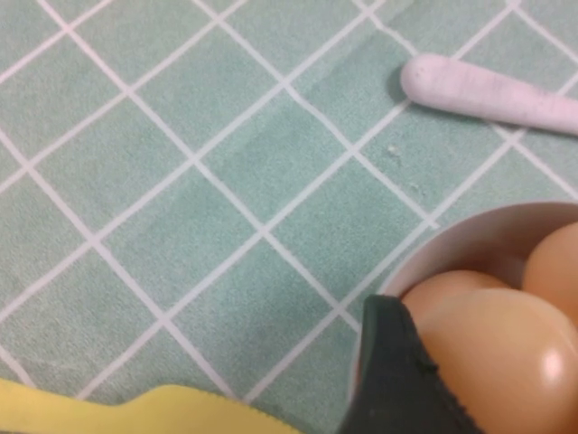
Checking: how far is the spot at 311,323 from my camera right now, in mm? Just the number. 198
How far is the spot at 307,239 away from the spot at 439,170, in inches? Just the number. 2.3
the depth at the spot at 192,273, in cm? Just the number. 20.5
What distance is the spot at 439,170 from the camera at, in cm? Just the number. 21.5
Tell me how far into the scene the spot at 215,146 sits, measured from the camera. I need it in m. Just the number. 0.221
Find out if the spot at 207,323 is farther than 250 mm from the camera No.
